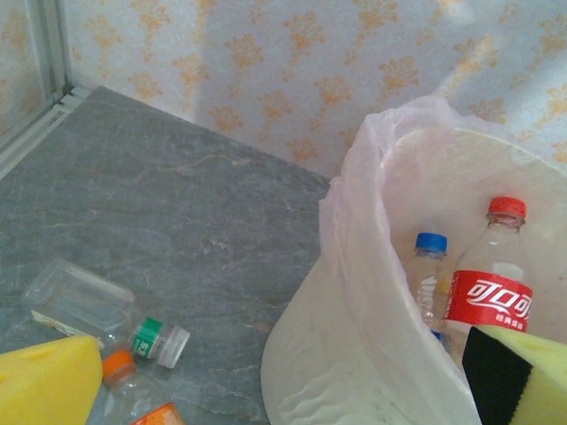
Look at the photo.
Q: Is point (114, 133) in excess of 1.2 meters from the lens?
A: nope
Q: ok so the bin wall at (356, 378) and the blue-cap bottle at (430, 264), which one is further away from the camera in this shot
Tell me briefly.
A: The blue-cap bottle is farther.
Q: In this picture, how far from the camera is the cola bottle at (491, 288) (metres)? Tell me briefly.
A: Estimated at 0.303 meters.
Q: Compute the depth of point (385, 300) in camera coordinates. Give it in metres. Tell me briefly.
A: Somewhere near 0.190 meters.
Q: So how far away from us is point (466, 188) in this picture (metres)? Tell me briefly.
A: About 0.360 meters.
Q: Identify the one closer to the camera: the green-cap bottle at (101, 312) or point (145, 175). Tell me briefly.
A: The green-cap bottle at (101, 312), it seems.
